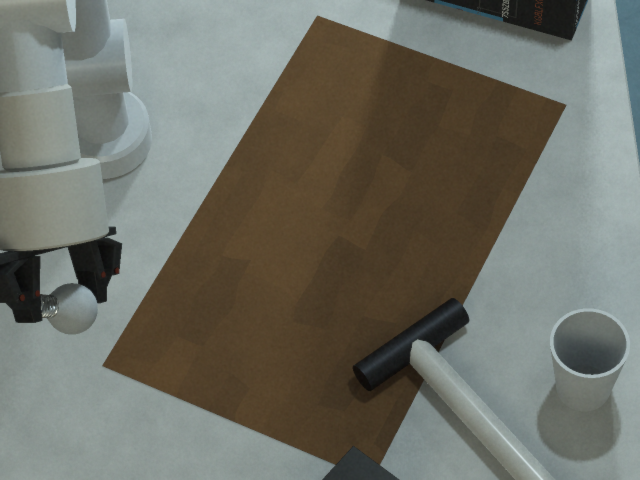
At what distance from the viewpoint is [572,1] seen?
75.46 inches

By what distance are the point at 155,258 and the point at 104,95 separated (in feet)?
0.512

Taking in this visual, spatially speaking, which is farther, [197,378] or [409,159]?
[409,159]

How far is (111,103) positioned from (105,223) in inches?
16.02

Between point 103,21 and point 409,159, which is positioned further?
point 409,159

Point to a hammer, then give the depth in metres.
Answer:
[449, 385], 1.740 metres

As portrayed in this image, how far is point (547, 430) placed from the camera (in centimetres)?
174.2

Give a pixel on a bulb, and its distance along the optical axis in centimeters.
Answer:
[70,308], 145.4 centimeters

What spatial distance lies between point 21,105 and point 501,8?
683mm

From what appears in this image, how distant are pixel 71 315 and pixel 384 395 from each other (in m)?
0.398

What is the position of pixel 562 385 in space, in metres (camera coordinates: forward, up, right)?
(1.721, -0.124, 0.206)

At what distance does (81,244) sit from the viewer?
147.7cm

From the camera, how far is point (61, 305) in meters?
1.452

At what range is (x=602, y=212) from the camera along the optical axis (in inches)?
73.18

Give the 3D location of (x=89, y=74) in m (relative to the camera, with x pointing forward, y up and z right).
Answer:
(1.784, 0.146, -0.203)

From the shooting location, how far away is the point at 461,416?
173.3cm

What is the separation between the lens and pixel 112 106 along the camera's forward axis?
1.843 m

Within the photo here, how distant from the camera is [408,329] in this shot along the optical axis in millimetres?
1773
